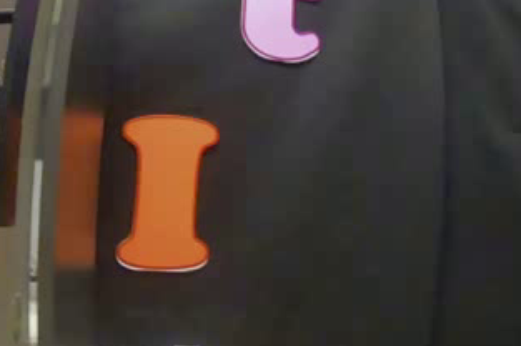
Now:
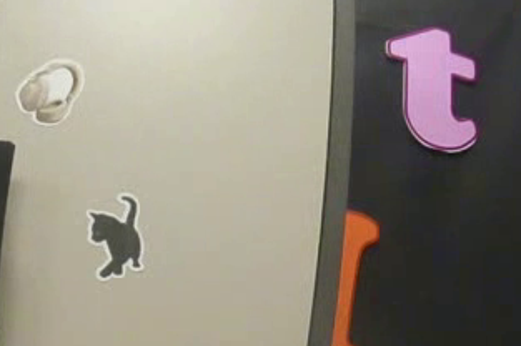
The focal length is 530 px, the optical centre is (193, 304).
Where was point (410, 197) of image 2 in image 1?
[248, 104]
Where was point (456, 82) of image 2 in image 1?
[299, 1]
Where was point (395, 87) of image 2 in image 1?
[234, 8]
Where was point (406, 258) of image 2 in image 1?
[247, 160]
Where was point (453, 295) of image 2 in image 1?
[295, 194]
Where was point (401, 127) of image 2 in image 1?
[239, 42]
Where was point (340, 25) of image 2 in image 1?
out of view
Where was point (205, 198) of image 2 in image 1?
out of view
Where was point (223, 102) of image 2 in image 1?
out of view
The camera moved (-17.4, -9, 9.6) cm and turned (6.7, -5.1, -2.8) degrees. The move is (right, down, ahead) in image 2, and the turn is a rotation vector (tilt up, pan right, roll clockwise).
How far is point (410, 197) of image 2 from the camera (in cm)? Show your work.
Match in image 1: (248, 104)
Lens distortion: too large to triangulate
Depth ≈ 84.3 cm
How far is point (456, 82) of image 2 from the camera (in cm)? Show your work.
Match in image 1: (299, 1)
Lens distortion: too large to triangulate
Depth ≈ 82.6 cm
